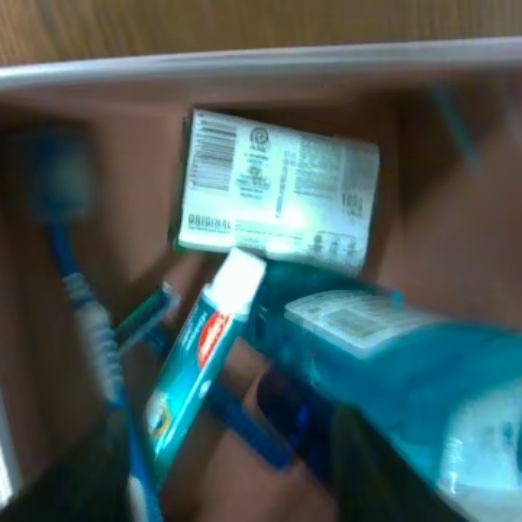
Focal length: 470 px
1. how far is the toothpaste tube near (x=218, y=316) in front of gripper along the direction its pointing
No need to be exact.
Roughly 9 cm.
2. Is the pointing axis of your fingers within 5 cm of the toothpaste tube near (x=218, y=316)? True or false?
True.
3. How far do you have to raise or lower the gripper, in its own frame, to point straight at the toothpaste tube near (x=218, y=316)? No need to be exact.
Down: 3 cm.
